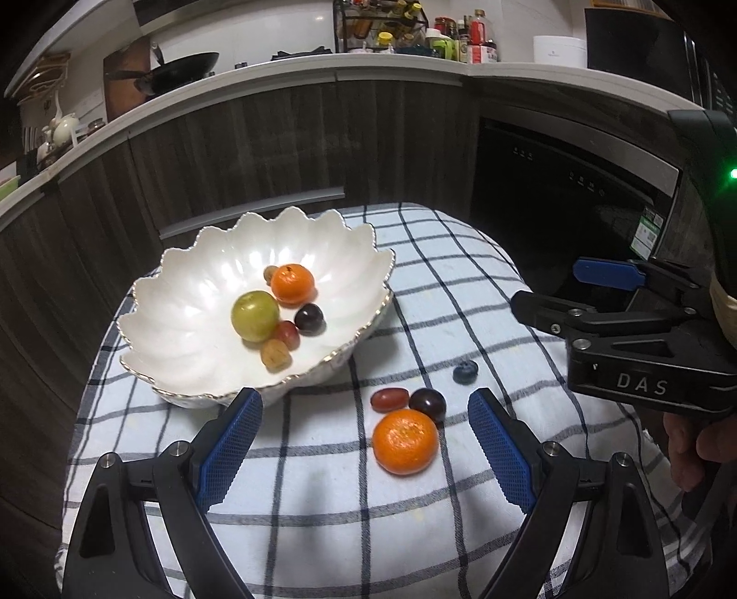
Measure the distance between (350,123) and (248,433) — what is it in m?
0.749

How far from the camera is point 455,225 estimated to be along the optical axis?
421mm

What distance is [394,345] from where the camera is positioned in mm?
259

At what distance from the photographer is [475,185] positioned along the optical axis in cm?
75.2

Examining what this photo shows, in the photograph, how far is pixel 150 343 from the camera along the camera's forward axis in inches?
8.62

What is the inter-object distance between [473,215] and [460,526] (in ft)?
2.832

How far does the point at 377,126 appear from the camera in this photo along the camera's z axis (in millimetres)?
631

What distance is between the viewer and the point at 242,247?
0.344m

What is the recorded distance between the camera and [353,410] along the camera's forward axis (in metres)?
0.213

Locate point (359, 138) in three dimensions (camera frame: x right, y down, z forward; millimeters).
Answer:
(-15, -464, 648)

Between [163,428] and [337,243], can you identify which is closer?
[163,428]

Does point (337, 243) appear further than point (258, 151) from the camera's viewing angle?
No

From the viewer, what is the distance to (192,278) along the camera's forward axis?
304mm

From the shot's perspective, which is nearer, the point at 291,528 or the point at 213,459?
the point at 213,459

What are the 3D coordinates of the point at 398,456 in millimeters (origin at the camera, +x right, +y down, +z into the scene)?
(20, 86, 155)

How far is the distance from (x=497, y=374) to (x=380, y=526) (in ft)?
0.511

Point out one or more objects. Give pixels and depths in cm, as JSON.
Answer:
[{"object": "red grape", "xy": [389, 399], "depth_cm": 20.5}, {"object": "green fruit", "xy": [254, 314], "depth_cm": 23.4}, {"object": "tangerine", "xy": [291, 284], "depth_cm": 27.9}, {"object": "dark grape", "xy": [309, 318], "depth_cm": 25.6}]

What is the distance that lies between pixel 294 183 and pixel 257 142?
0.159 metres
